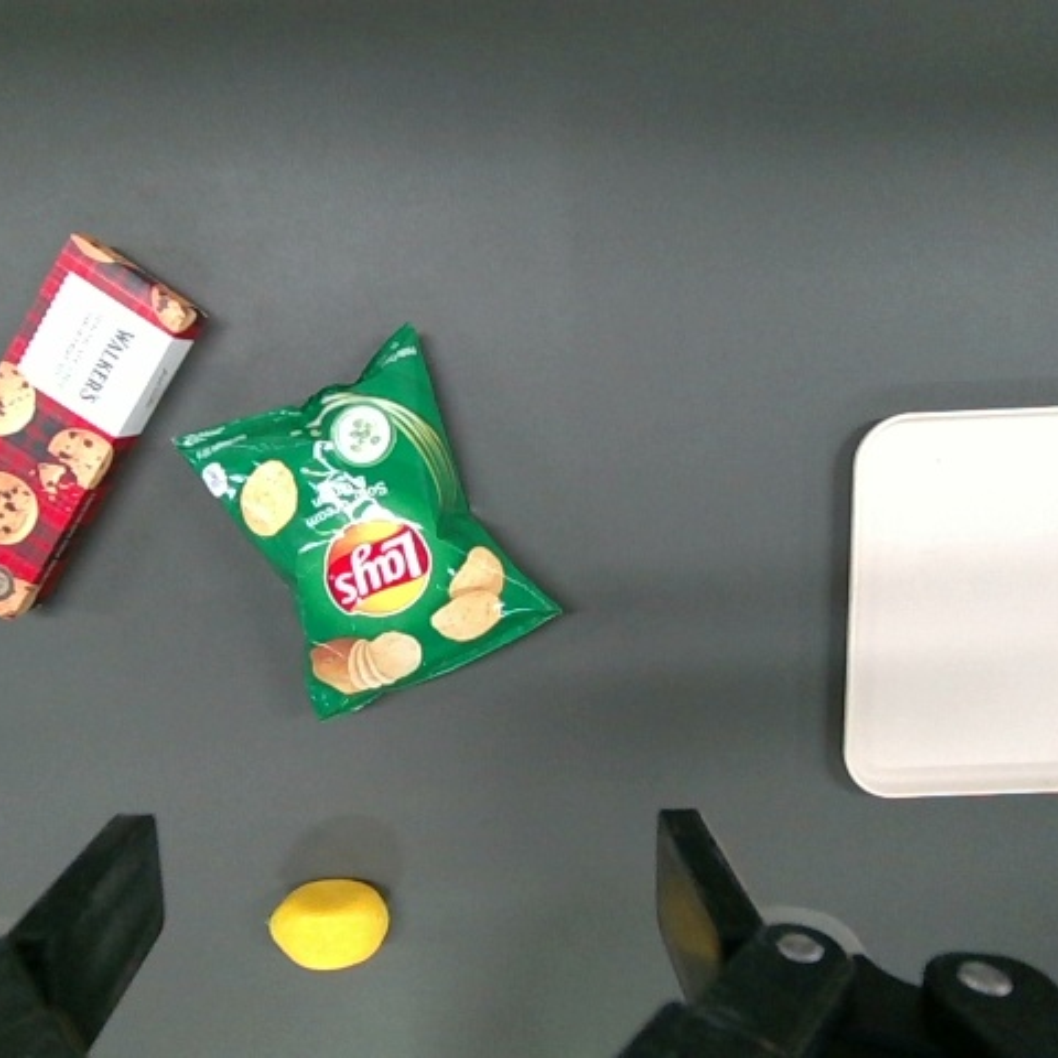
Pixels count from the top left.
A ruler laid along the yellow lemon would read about 79 mm.
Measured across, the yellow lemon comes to 55 mm.
